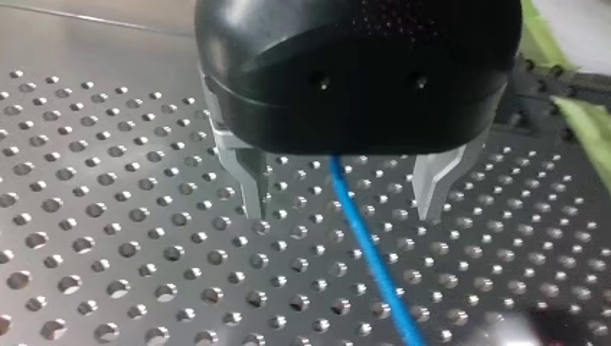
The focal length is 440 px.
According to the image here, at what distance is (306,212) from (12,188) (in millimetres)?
146

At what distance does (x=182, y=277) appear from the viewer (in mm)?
202

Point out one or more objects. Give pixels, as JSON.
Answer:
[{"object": "blue cable", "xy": [369, 245]}]

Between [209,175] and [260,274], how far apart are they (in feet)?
0.222

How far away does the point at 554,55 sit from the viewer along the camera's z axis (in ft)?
1.383

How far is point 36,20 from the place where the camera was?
0.296 m

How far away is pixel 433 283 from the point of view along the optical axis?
227 mm

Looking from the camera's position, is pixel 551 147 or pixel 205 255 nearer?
pixel 205 255

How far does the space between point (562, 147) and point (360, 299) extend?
0.218m

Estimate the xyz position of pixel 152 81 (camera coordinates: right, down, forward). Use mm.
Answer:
(-102, -67, 282)

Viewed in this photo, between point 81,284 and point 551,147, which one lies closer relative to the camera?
point 81,284

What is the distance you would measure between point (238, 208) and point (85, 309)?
8.4 centimetres

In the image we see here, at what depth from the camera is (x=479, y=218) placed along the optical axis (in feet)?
0.867

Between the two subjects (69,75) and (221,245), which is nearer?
(221,245)

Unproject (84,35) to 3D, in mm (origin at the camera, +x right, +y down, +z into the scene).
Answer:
(-153, -102, 297)

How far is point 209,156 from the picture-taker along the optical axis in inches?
9.92

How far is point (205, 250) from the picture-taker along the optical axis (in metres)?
0.213

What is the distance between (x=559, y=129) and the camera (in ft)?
1.126
